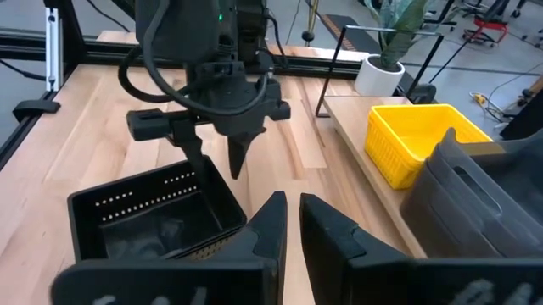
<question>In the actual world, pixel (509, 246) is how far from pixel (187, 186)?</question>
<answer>0.345 m.</answer>
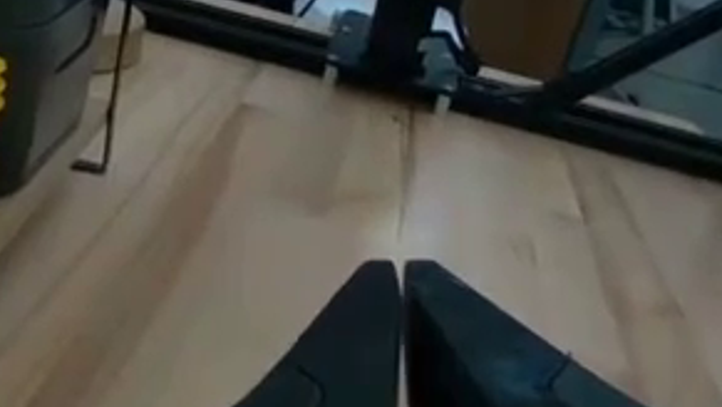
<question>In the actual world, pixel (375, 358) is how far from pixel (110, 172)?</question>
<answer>0.449 m.</answer>
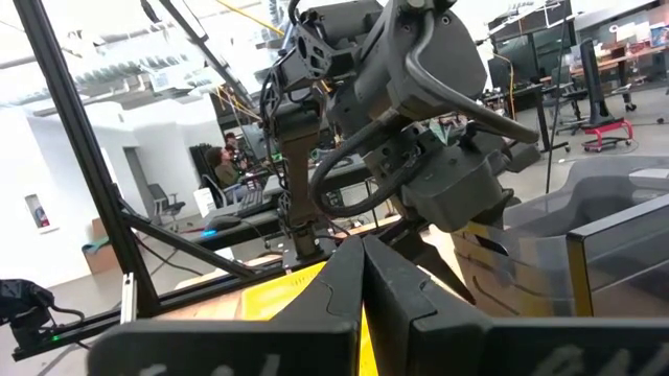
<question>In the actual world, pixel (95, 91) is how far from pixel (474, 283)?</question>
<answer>4.878 m.</answer>
